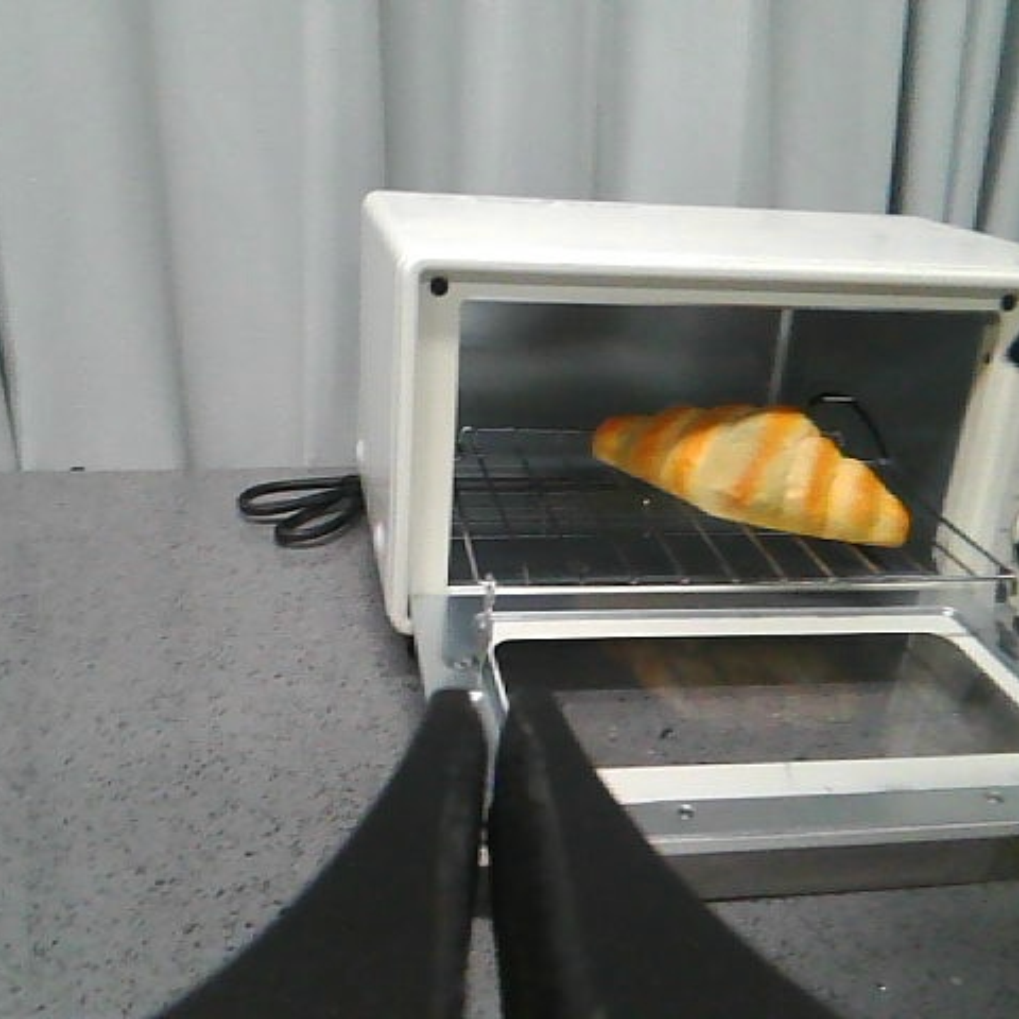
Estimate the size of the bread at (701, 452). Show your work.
Physical size ≈ 14.4 cm
Opposite edges: (597, 433), (887, 488)
Apparent size = √((887 − 597)² + (488 − 433)²) = 295 px
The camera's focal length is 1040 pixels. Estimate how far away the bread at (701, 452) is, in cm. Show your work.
Depth = focal length × physical size / apparent size = 1040 × 14.4 / 295 = 50.8 cm
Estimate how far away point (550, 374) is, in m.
0.693
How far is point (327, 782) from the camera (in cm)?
42.4
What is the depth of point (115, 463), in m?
0.708
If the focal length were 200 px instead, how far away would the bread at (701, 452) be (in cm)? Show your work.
Depth = focal length × physical size / apparent size = 200 × 14.4 / 295 = 9.8 cm
